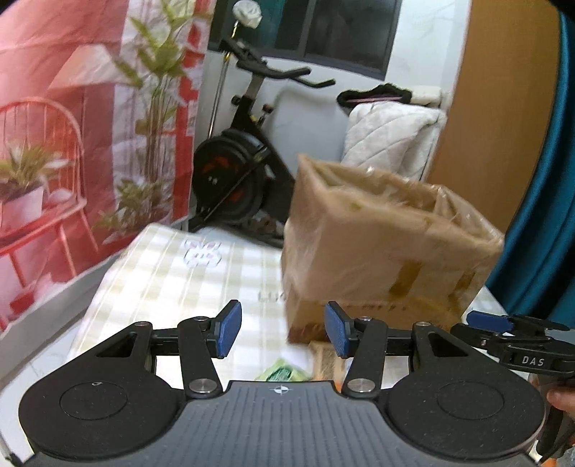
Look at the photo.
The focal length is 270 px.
Question: Looking at this photo, is the tan wrapped snack @ (323, 359) or point (171, 456) farther from where the picture was taken?
Answer: The tan wrapped snack @ (323, 359).

Question: Distance, the checked tablecloth @ (173, 284) to the brown plastic bag @ (388, 244), in mm?
Answer: 345 millimeters.

Question: Tell me the distance from the camera to the green snack packet @ (284, 372). Use mm.
Answer: 318 millimeters.

Question: What's the depth to the exercise bike @ (237, 180), in mm?
Answer: 1278 millimeters.

Question: distance the white quilt @ (392, 133) and the tan wrapped snack @ (323, 359)
Use mm.
Answer: 749 millimeters.

Question: How far is the brown plastic bag @ (388, 244) from me, looking through this camera, in mm?
Answer: 281 millimeters.

